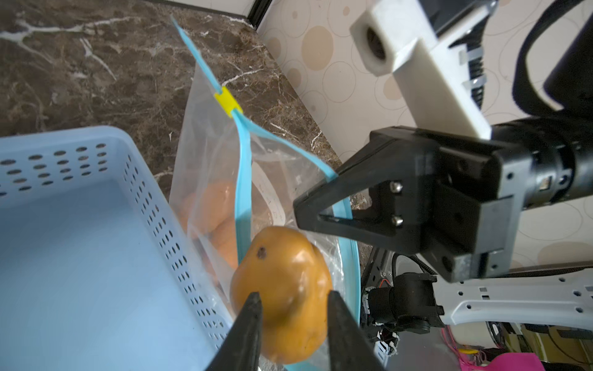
Operator: How far would I have to move to get from the surface at 147,13 to the surface at 114,107 in a straight line, in millimetres? Tell me briefly.
Robot: Looks like 225mm.
Operator: How far would I have to move to get from the surface at 289,358 to the surface at 367,107 in a straight line, in millimetres? Tell me briefly.
Robot: Looks like 618mm.
Operator: How far would I have to move to get from the surface at 345,107 to the surface at 283,33 in a straight line, in millimetres? Tell me briefly.
Robot: Looks like 291mm.
Operator: Which is farther away in this picture, the surface at 289,358 or the surface at 345,107? Tell me briefly.
Robot: The surface at 345,107, I'd say.
Operator: For this image, determine the depth of the surface at 114,107. Use millimetres. Tell me briefly.
Robot: The surface at 114,107 sits about 297mm away.
Operator: Can you tell me which is farther away, the surface at 283,33 or the surface at 179,312? Tell me briefly.
Robot: It's the surface at 283,33.
Operator: Looking at this photo, what's the depth of the surface at 147,13, in millimetres? Tell me briefly.
Robot: Maybe 395mm.
Operator: What's the range from the camera to the surface at 367,107, in millimetres? Tell me briefly.
Robot: The surface at 367,107 sits about 605mm away.
